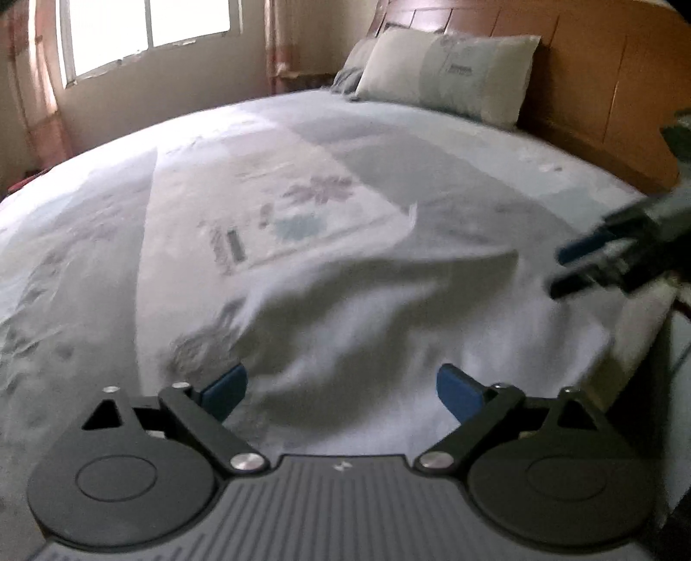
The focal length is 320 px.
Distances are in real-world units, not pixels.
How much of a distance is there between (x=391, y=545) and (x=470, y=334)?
234 mm

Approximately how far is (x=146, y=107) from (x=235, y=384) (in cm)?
265.9

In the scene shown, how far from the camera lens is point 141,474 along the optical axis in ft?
0.158

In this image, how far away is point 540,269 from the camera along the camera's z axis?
31.2cm

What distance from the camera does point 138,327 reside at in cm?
25.8

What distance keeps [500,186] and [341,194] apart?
11.13 inches

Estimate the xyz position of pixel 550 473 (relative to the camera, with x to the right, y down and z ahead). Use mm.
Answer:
(44, 38, 48)

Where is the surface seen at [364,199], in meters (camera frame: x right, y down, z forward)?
(0.033, -0.130, 0.436)

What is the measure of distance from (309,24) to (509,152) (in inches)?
89.40

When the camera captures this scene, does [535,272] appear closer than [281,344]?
No

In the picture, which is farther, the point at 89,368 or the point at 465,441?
the point at 89,368

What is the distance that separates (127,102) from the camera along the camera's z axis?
1715 millimetres

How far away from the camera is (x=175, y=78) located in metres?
1.802

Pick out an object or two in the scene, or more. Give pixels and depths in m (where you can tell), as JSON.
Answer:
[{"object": "bright window", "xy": [146, 30]}, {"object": "bed", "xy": [108, 258], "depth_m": 0.339}, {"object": "wooden headboard", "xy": [605, 86]}, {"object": "grey garment", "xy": [388, 319]}]

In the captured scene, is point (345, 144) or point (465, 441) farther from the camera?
point (345, 144)

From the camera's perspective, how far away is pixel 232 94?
2.074 meters

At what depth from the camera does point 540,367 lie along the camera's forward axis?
8.81 inches

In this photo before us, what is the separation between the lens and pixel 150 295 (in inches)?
11.38
